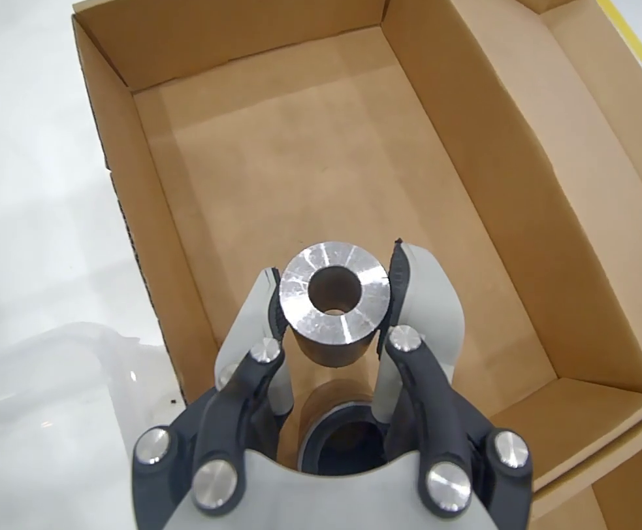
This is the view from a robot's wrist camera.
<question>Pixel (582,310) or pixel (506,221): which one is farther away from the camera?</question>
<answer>I'd go with pixel (506,221).</answer>
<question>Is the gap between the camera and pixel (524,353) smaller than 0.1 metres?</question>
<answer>No</answer>
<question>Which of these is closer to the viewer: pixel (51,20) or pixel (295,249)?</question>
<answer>Pixel (295,249), by the look of it.</answer>
